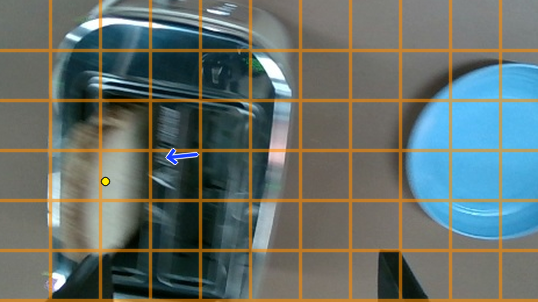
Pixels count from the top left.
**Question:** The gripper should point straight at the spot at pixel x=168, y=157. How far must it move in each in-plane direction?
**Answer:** Left by 2.5 inches and up by 0.2 inches

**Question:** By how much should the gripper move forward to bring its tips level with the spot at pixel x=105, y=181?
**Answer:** Around 4.5 inches

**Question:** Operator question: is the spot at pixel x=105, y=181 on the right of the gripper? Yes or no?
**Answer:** No

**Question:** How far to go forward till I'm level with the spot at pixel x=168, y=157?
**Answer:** Around 5.5 inches

